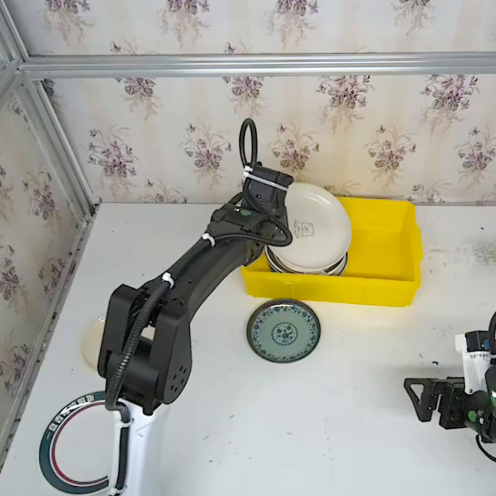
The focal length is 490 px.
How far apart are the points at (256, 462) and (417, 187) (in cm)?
77.3
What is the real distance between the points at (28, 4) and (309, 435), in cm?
96.9
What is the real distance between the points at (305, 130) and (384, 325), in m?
0.49
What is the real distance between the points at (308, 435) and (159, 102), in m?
0.78
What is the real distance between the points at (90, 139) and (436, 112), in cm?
81.0
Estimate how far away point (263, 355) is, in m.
0.95
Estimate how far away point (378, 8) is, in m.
0.95
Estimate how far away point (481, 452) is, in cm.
71.6
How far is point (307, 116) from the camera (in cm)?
112.0
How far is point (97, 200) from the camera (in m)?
1.25
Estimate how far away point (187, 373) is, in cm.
59.0
